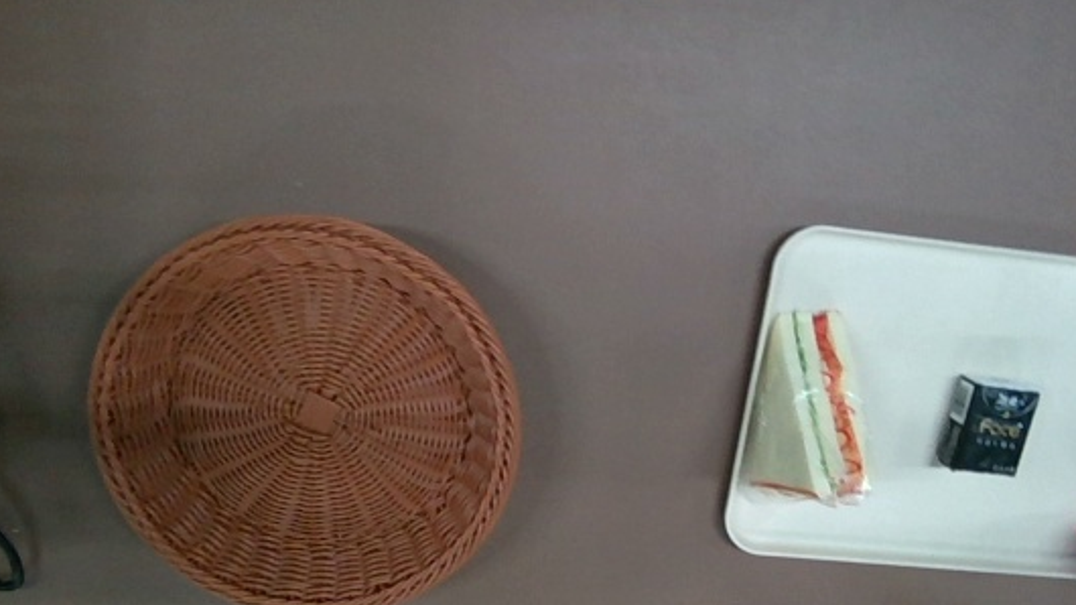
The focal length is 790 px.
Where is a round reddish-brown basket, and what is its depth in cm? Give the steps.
Location: (307, 411)
Edges: (92, 416), (518, 416)
Apparent size = 518 − 92 = 426 px
True size ≈ 28.8 cm
Depth = focal length × true size / apparent size = 790 × 28.8 / 426 = 53.4 cm
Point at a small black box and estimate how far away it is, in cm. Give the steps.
Location: (987, 423)
Edges: (974, 469), (1000, 382)
Apparent size = √((1000 − 974)² + (469 − 382)²) = 91 px
True size ≈ 7.2 cm
Depth = focal length × true size / apparent size = 790 × 7.2 / 91 = 62.5 cm
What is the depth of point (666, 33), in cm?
53.9
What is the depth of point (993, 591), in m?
0.67
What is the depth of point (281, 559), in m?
0.59
